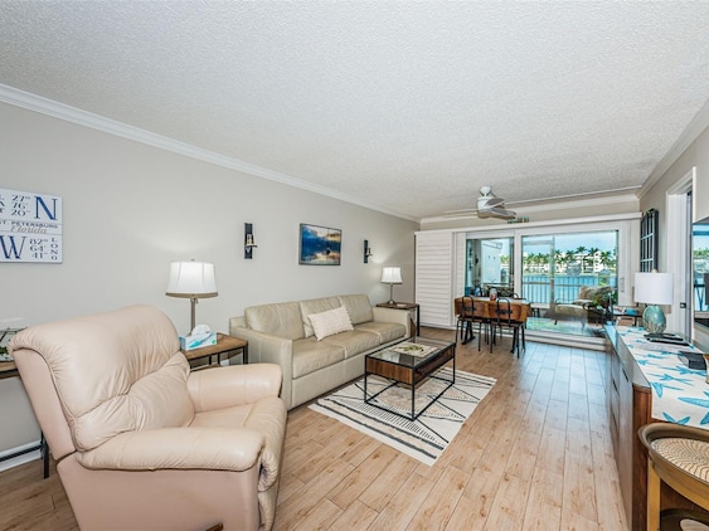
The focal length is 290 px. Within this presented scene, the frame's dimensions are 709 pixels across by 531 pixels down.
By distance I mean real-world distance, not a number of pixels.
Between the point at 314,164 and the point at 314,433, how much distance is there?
2698 mm

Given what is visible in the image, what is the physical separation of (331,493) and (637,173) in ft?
15.1

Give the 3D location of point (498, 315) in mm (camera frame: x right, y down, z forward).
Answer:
(2278, 785, 4635)

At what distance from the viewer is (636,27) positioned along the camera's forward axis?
1.37 meters

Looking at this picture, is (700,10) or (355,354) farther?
(355,354)

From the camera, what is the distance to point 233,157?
10.5 ft

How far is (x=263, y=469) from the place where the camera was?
4.41ft

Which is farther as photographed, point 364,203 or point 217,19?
point 364,203

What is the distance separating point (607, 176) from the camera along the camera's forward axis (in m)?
3.62

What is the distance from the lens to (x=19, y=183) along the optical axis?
2055 mm

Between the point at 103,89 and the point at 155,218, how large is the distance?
104 centimetres

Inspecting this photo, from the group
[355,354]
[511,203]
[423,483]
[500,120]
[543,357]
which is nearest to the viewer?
[423,483]

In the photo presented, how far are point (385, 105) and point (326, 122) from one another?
53 cm

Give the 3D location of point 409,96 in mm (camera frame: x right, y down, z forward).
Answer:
(375, -1144, 1978)

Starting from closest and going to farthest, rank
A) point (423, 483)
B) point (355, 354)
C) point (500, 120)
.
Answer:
point (423, 483), point (500, 120), point (355, 354)

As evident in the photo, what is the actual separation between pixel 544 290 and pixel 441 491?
4.73 m

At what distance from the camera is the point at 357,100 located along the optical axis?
80.0 inches

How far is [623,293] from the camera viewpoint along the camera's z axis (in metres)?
4.60

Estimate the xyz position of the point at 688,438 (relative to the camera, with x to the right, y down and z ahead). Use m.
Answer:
(1.39, 0.72, 1.21)

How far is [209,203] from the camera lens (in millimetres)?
3091

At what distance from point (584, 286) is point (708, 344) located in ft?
10.9

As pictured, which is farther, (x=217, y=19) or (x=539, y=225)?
(x=539, y=225)

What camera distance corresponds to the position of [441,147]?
2.84 meters
